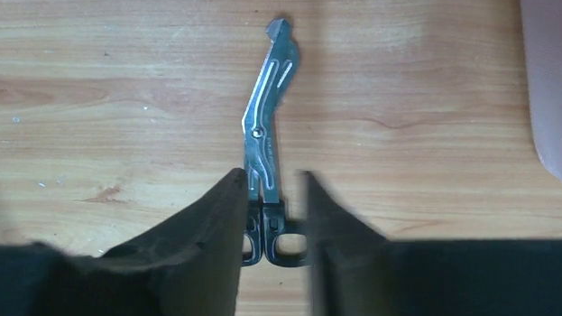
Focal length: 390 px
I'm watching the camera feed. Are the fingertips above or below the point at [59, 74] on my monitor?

Below.

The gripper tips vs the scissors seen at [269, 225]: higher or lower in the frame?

Higher.

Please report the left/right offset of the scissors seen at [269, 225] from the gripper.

Left 0.005 meters.

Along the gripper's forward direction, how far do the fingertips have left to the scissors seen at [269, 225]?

0.015 meters.

